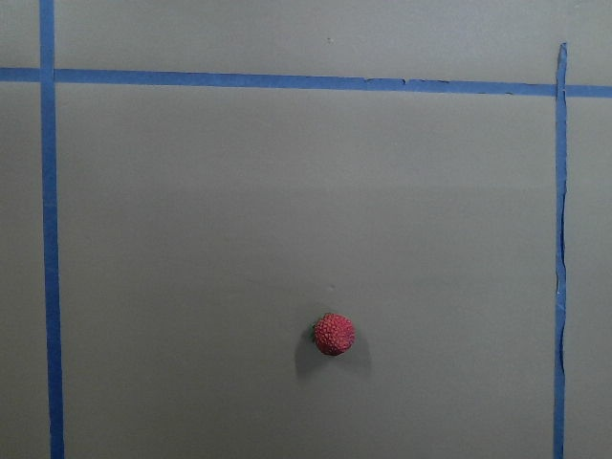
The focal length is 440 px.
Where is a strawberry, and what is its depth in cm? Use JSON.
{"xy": [335, 330], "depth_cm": 32.0}
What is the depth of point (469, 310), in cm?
36.2
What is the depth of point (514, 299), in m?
0.367
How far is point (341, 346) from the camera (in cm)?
31.4
